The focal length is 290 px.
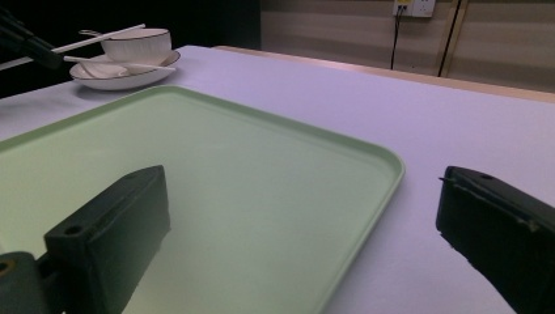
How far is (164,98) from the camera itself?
0.42 meters

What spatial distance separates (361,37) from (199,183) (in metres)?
1.63

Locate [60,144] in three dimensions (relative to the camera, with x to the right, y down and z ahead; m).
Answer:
(-0.250, -0.014, 0.326)

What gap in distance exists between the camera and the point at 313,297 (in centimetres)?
16.8

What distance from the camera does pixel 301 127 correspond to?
315mm

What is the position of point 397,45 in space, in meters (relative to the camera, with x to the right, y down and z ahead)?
(0.654, -0.607, 1.540)

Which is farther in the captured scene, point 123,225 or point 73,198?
point 73,198

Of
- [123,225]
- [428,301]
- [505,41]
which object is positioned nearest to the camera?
[123,225]

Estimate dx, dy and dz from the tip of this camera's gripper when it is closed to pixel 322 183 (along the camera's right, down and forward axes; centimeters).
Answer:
(3.1, 1.7, 13.6)

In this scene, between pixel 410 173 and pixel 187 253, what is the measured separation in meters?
0.20

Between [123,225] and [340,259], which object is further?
[340,259]

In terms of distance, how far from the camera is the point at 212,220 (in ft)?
0.73

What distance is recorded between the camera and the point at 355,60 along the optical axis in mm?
1705

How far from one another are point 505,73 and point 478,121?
4.550 feet

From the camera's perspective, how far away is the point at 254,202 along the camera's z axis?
0.772 ft

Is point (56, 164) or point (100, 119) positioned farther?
point (100, 119)

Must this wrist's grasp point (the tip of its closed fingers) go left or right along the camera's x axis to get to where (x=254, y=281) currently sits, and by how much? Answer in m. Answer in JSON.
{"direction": "left", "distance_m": 0.023}

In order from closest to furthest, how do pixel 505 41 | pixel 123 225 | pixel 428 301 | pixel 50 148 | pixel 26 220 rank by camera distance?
pixel 123 225 → pixel 428 301 → pixel 26 220 → pixel 50 148 → pixel 505 41

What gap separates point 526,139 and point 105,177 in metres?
0.43

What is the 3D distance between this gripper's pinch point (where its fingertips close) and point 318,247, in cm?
10.3

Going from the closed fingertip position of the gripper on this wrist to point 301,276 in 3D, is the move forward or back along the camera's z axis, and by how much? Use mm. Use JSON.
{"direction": "forward", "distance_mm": 67}

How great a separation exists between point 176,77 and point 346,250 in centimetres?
43.2

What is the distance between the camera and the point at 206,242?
0.20 m

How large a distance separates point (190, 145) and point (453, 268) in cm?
25.7

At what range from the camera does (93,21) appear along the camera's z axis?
858mm

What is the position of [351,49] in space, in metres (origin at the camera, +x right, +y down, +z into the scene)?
(0.441, -0.639, 1.683)

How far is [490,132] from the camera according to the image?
307 mm
